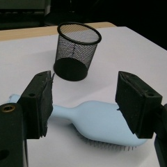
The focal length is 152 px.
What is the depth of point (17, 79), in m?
0.31
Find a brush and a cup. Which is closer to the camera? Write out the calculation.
Brush: at (98, 120), depth: about 23.0 cm
Cup: at (76, 50), depth: about 28.4 cm
Depths: 23.0 < 28.4
Closer: brush
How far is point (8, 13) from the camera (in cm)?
200.4
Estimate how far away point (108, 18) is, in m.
1.07
